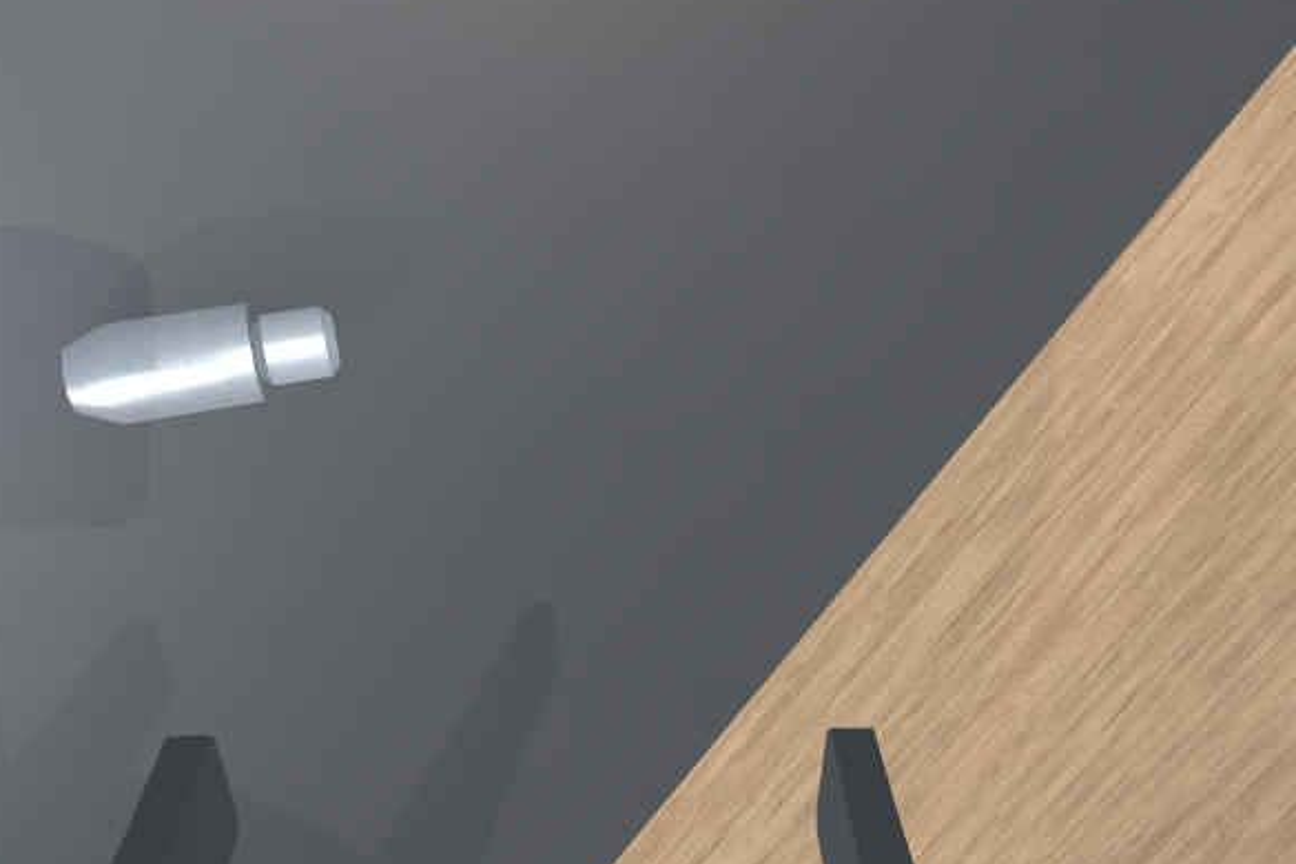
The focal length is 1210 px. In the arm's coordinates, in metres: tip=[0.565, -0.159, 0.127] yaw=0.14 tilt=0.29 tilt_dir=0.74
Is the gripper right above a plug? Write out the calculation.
Plug: pixel (196, 362)
Going straight down, the gripper lands at: (418, 410)
Error right in the image ≈ -0.037 m
Error up in the image ≈ 0.019 m
Image right, in the arm's axes = (cos(yaw), sin(yaw)) = (cos(0.14), sin(0.14)) = (0.990, 0.140)
Image up, in the arm's axes = (-sin(yaw), cos(yaw)) = (-0.140, 0.990)
Move = error right × image right + error up × image up = -0.037 × (0.990, 0.140) + 0.019 × (-0.140, 0.990) = (-0.039, 0.014) m
New position = tip + move = (0.565, -0.159) + (-0.039, 0.014) = (0.526, -0.145) m
Length of the move = √((-0.039)² + 0.014²) = 0.041 m
Lined up (within 0.02 m)? 0.041 ≥ 0.02, so no
